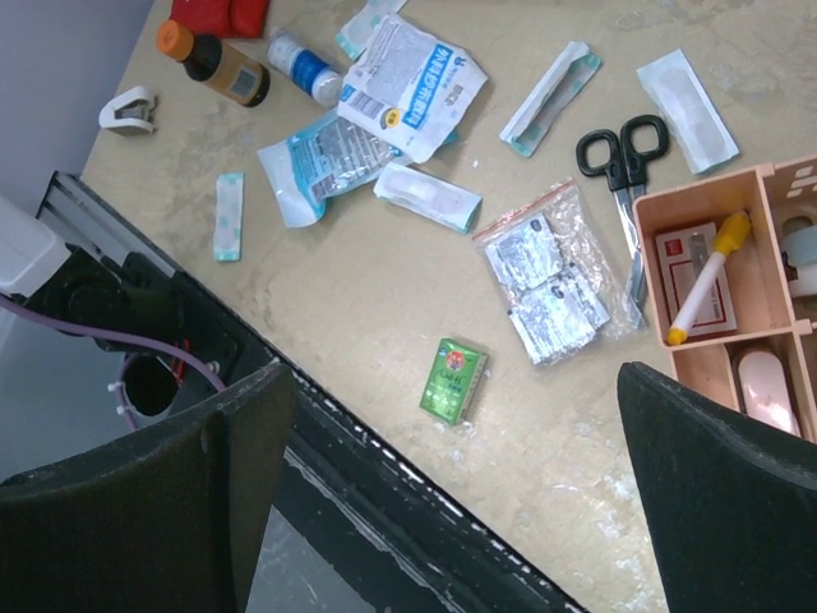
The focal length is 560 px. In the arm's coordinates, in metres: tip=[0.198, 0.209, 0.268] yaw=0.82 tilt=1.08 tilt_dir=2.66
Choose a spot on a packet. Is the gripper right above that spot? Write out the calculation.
Packet: pixel (415, 79)
Where the gripper would land: (627, 379)
Error right in the picture ≈ -0.151 m
Error up in the picture ≈ 0.238 m
Picture right, in the arm's axes = (cos(yaw), sin(yaw)) = (cos(0.82), sin(0.82)) = (0.682, 0.731)
Picture up, in the arm's axes = (-sin(yaw), cos(yaw)) = (-0.731, 0.682)
Move = error right · picture right + error up · picture up = -0.151 · (0.682, 0.731) + 0.238 · (-0.731, 0.682) = (-0.277, 0.052) m
Target = tip + move = (0.198, 0.209) + (-0.277, 0.052) = (-0.079, 0.261) m
Length of the move = √((-0.277)² + 0.052²) = 0.282 m
Lined up (within 0.02 m)? 0.282 ≥ 0.02, so no
